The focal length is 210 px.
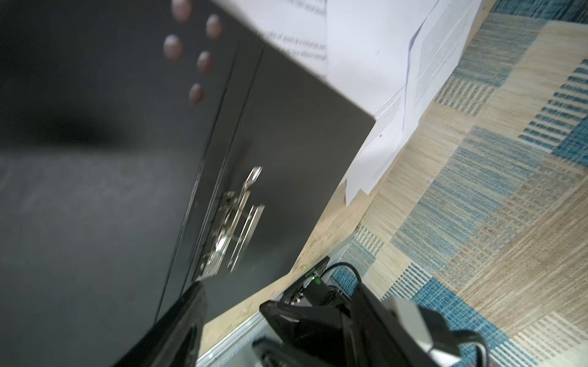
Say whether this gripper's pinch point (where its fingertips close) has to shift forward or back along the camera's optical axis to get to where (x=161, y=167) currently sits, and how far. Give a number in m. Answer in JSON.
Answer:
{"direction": "forward", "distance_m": 0.023}

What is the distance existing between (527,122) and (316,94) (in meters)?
0.599

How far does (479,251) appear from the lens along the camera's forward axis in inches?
21.30

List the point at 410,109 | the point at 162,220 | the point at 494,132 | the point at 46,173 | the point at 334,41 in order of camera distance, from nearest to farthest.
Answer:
the point at 46,173, the point at 162,220, the point at 334,41, the point at 410,109, the point at 494,132

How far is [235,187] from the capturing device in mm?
168

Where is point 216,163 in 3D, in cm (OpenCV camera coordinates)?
(-4.8, -1.0, 14.1)

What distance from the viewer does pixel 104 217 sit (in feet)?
0.361

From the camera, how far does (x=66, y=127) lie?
8.3 centimetres

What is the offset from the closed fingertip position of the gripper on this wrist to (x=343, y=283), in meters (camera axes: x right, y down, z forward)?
(0.236, 0.348, 0.743)

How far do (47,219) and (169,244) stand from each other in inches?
2.68

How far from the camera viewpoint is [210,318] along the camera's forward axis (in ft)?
0.872

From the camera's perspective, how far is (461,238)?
1.851 ft

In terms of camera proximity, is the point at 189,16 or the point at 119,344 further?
the point at 119,344

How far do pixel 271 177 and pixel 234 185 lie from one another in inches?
1.56

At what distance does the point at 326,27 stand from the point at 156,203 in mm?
160

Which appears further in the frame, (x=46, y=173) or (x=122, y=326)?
(x=122, y=326)

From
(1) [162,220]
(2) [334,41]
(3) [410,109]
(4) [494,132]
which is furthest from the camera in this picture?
(4) [494,132]

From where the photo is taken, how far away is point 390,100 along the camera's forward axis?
0.967 ft

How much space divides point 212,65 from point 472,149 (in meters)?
0.673

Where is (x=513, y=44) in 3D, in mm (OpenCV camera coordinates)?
(517, -285, 464)

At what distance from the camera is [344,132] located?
24.4 cm

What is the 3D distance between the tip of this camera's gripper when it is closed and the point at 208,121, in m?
0.098

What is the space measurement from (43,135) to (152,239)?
79 mm

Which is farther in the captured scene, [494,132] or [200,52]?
[494,132]

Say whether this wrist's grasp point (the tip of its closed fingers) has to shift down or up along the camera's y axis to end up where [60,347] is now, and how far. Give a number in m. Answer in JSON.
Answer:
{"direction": "down", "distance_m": 0.053}

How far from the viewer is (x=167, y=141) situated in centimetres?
11.2

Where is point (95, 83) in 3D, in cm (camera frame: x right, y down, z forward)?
(-7.6, -3.6, 8.1)
